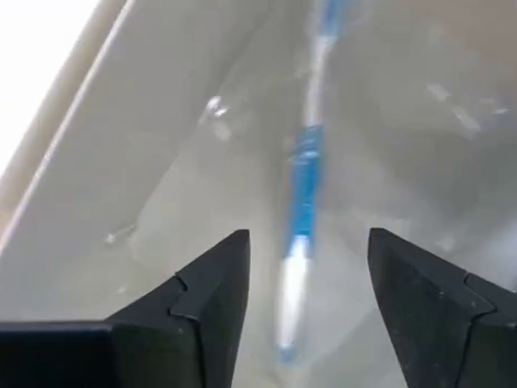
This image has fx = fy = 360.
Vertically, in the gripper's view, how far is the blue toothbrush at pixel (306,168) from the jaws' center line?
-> 4 millimeters up
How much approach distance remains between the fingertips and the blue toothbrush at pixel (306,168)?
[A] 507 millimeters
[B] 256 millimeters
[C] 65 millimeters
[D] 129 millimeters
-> C
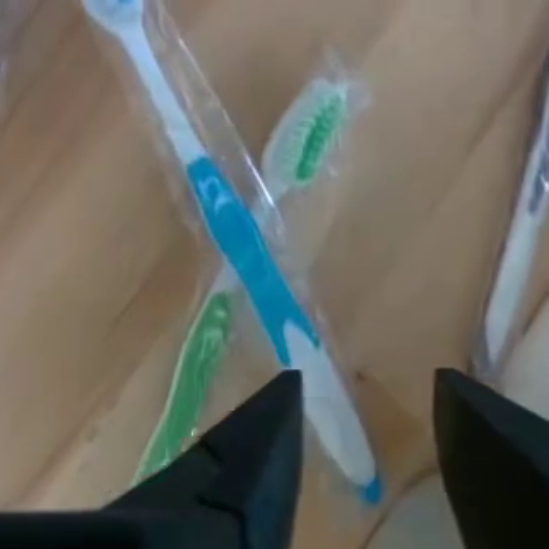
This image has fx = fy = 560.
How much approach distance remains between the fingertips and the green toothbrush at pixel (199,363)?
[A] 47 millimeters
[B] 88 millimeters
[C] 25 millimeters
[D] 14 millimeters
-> A
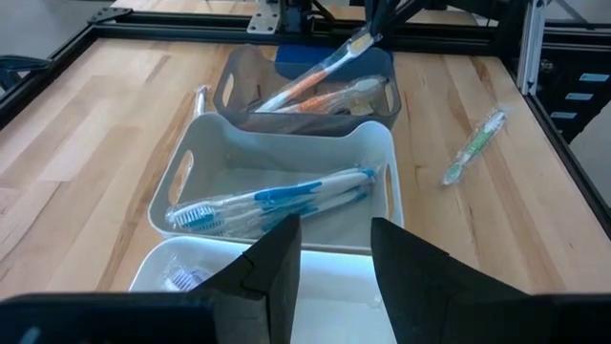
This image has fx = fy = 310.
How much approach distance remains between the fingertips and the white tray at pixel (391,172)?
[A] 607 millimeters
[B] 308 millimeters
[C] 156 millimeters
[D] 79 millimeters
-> C
